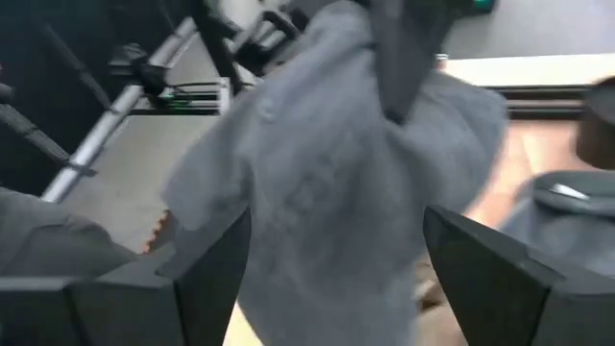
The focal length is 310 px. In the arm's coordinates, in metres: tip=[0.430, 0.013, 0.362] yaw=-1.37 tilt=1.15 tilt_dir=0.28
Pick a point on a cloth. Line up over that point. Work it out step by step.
Cloth: pixel (336, 173)
Spot straight below the gripper: (345, 273)
Error right in the image ≈ 0.001 m
Error up in the image ≈ 0.020 m
Image right, in the arm's axes = (cos(yaw), sin(yaw)) = (cos(-1.37), sin(-1.37)) = (0.199, -0.980)
Image up, in the arm's axes = (-sin(yaw), cos(yaw)) = (0.980, 0.199)
Move = error right · image right + error up · image up = 0.001 · (0.199, -0.980) + 0.020 · (0.980, 0.199) = (0.020, 0.003) m
Goal = tip + move = (0.430, 0.013) + (0.020, 0.003) = (0.450, 0.016) m
Distance to move = √(0.020² + 0.003²) = 0.02022 m
Lined up already (within 0.02 m)? 0.02022 ≥ 0.02, so no
